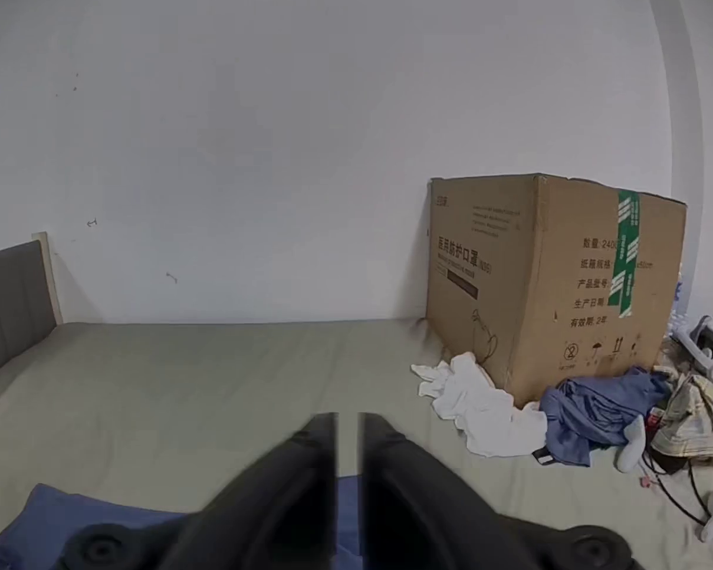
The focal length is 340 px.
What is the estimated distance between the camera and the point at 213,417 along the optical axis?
62.0cm

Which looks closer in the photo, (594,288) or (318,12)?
(594,288)

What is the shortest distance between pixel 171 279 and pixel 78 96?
0.842 metres

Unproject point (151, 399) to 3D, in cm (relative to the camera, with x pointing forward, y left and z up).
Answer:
(65.1, 47.1, -26.7)

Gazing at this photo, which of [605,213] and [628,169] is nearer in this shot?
[605,213]

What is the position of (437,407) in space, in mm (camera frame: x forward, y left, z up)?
(668, -172, -259)

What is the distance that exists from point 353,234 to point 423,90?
22.18 inches

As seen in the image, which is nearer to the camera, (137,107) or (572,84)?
(137,107)

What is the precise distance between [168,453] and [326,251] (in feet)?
2.616

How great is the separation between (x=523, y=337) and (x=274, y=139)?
3.026 feet

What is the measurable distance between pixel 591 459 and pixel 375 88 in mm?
1174

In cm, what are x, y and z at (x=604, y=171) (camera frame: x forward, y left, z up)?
(116.6, -109.9, 49.6)

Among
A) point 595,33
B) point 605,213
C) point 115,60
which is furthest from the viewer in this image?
point 595,33

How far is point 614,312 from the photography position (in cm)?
60.8

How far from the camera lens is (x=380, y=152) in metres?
1.061

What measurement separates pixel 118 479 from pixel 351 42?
1.324m

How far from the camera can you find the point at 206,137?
978mm

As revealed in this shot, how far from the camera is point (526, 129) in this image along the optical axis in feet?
3.557

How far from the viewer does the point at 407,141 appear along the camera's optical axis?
1059 millimetres

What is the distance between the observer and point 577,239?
1.808 feet

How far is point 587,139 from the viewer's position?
1.117 m

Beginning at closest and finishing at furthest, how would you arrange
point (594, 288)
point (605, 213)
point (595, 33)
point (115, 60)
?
point (605, 213) < point (594, 288) < point (115, 60) < point (595, 33)

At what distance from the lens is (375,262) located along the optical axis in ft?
3.818
